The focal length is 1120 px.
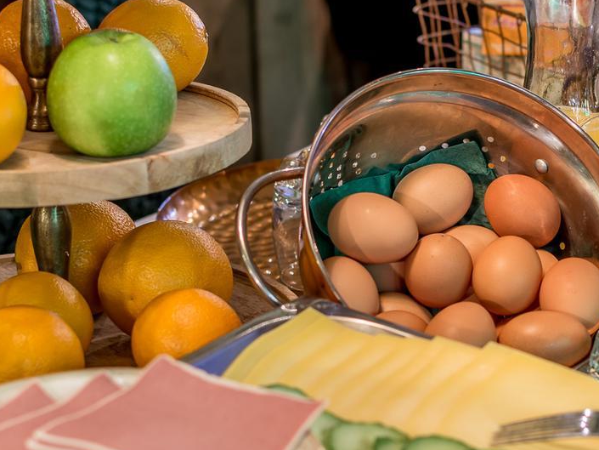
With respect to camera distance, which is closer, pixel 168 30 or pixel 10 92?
pixel 10 92

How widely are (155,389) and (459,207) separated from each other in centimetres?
41

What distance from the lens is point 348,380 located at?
721 millimetres

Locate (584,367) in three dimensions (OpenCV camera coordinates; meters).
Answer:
(0.21, 0.11, 0.84)

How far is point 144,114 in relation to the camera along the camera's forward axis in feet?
2.55

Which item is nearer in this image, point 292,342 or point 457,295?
point 292,342

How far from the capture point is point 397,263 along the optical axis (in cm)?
92

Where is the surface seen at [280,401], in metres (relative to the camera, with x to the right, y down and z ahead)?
(-0.01, 0.09, 0.59)

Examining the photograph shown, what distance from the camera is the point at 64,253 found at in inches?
37.4

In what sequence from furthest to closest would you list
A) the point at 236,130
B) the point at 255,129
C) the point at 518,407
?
the point at 255,129 → the point at 236,130 → the point at 518,407

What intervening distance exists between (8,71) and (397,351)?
0.33 metres

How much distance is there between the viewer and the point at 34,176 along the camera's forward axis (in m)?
0.76

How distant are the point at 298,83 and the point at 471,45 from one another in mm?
1766

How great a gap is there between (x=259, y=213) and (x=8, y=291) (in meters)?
0.44

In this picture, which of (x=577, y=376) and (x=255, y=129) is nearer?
(x=577, y=376)

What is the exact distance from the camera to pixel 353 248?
897 mm

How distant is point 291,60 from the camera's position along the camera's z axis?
3.11 m

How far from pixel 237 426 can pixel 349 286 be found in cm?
32

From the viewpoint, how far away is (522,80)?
1.36 metres

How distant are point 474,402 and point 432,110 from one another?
1.11 feet

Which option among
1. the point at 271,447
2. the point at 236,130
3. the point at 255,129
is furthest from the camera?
the point at 255,129

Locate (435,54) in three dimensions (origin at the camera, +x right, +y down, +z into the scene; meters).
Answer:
(0.18, -0.22, 1.45)

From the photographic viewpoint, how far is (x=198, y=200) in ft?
4.20
